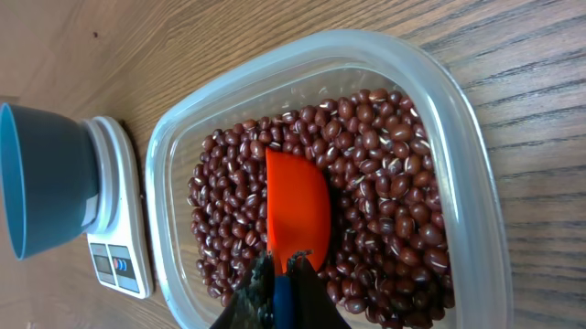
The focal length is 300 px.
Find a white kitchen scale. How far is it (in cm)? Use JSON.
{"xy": [116, 241], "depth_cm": 34.7}
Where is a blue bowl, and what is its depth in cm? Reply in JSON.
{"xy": [48, 155], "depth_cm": 27.7}
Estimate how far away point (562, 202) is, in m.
0.11
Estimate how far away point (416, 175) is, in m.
0.10
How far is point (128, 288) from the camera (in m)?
0.35
